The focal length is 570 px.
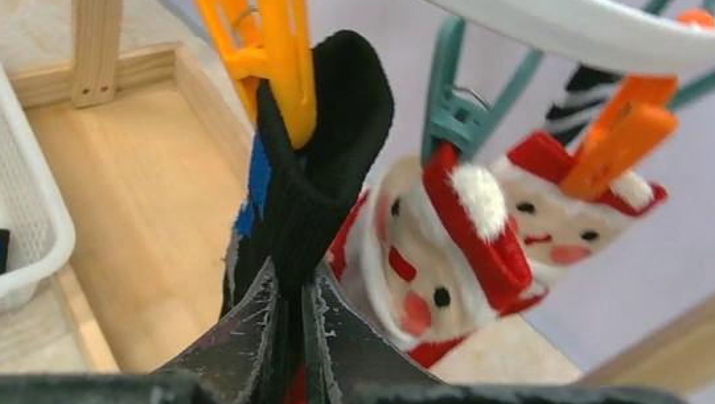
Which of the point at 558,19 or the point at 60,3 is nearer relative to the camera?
the point at 558,19

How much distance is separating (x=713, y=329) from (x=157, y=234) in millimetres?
492

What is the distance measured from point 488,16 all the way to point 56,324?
0.484 meters

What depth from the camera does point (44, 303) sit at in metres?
0.490

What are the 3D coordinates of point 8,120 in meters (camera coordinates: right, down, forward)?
(-0.307, -0.071, 0.476)

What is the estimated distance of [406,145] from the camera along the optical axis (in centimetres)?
66.9

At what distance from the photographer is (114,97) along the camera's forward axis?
2.114 feet

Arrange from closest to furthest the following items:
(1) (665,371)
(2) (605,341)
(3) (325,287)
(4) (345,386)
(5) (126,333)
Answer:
(4) (345,386) < (3) (325,287) < (1) (665,371) < (5) (126,333) < (2) (605,341)

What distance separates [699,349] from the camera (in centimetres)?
18.5

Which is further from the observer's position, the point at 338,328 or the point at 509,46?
the point at 509,46

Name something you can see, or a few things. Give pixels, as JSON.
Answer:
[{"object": "orange peg", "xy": [263, 0]}]

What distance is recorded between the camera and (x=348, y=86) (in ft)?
0.472

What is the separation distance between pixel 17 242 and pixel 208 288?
0.178 m

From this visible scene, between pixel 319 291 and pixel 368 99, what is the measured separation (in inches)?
2.02

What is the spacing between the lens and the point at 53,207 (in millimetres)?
434

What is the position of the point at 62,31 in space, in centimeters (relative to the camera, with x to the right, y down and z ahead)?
(-37.8, -22.0, 69.8)

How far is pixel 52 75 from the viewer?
0.588 metres

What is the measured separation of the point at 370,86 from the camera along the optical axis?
0.141 meters
